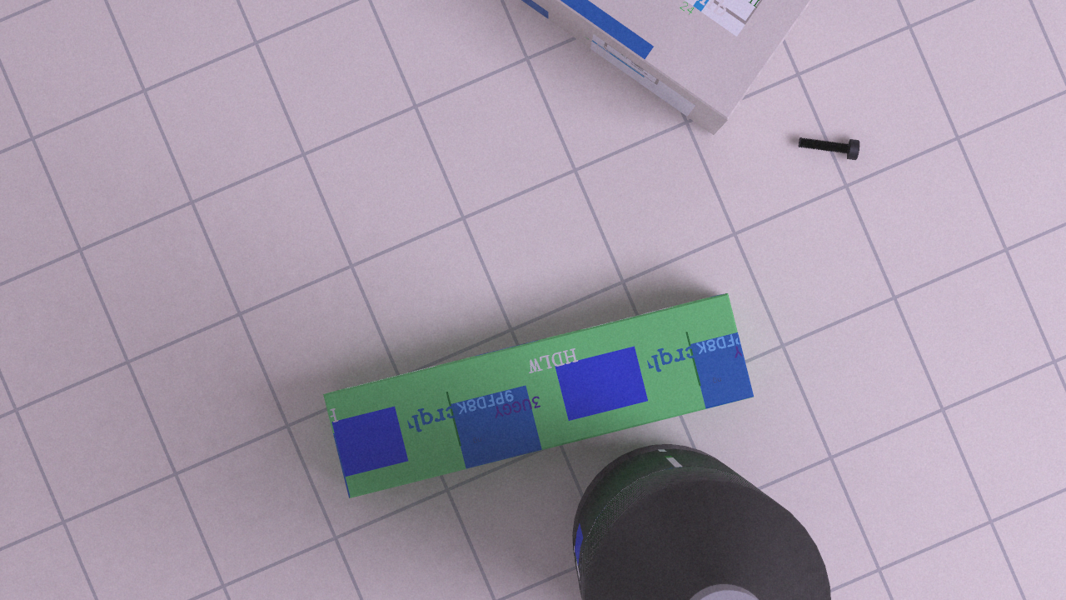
200 cm: is pixel 671,308 farther than that from the camera? Yes or no?
No
How far does the box at 538,395 lie from the point of view of this shot?
94 cm
Camera distance of the bolt at 833,147?
97 cm
I'm checking: pixel 922,481 further than 40 cm from the camera? Yes or no?
Yes
